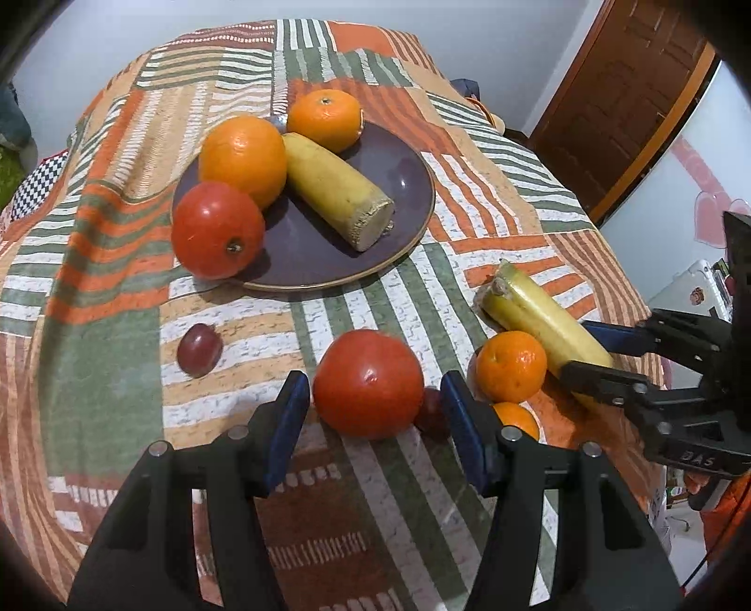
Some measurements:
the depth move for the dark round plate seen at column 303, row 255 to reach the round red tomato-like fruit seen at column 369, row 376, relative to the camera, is closer
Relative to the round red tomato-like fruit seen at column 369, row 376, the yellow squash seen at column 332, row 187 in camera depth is farther.
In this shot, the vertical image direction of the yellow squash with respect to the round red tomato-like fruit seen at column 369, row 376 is up.
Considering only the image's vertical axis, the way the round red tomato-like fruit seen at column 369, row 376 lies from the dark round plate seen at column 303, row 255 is down.
